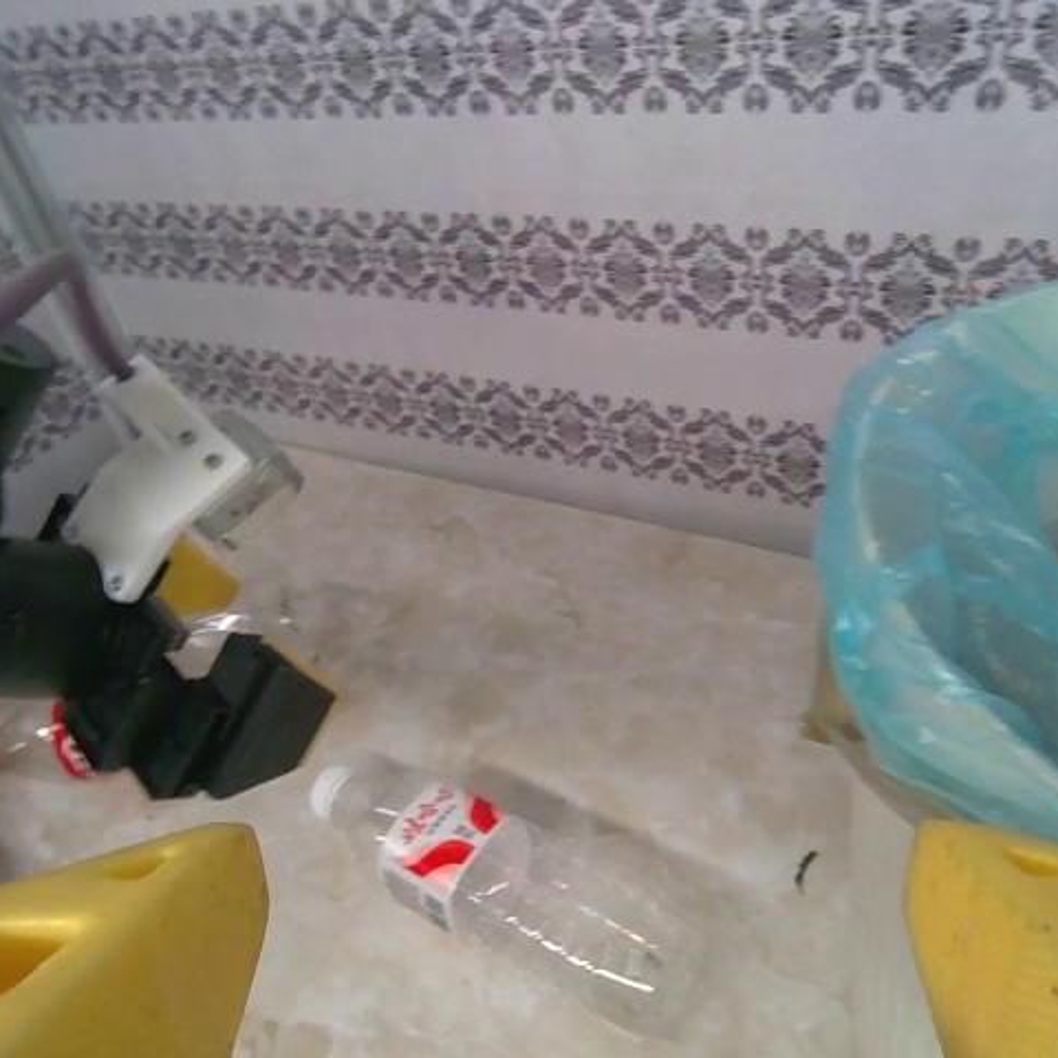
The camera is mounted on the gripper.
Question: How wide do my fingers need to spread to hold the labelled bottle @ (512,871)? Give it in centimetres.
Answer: approx. 6.2 cm

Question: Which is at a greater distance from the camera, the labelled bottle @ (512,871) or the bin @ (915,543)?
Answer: the labelled bottle

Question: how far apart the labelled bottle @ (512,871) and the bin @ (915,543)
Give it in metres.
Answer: approx. 0.298 m

